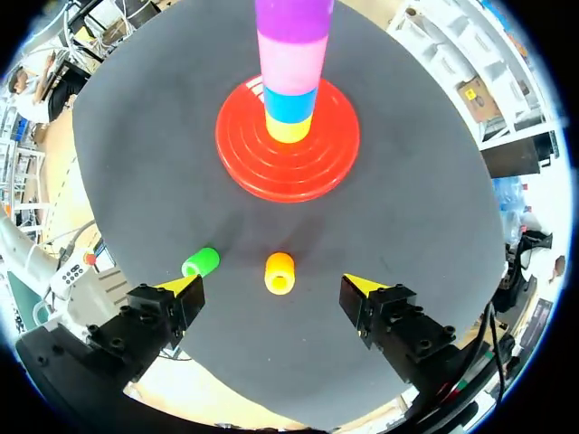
The spot at pixel [137, 233] lies at roughly 9.0 inches from the camera.
The distance from the spot at pixel [269, 290] to the spot at pixel [331, 273] is 3.1 inches.
In this image, the depth of the spot at pixel [213, 71] is roughly 8.7 inches.
